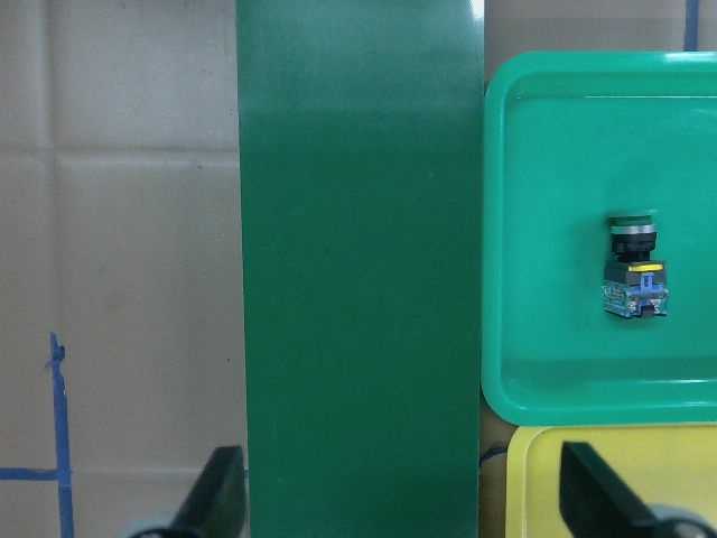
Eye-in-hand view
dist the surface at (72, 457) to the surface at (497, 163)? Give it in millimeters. 394 mm
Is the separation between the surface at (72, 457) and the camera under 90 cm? yes
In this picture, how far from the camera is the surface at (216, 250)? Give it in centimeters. 39.1 cm
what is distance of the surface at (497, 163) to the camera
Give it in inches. 14.2 in
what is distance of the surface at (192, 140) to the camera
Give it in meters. 0.384 m
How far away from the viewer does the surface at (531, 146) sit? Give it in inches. 15.2 in
